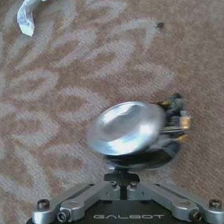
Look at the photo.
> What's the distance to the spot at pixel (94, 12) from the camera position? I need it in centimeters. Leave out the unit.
28.8
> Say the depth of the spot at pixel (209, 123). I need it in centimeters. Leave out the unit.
23.7
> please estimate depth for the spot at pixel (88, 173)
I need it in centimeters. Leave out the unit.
23.6
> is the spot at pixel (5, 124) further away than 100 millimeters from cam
Yes.
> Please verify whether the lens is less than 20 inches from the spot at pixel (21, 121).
Yes.
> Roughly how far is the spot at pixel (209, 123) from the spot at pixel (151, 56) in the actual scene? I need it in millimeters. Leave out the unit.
88
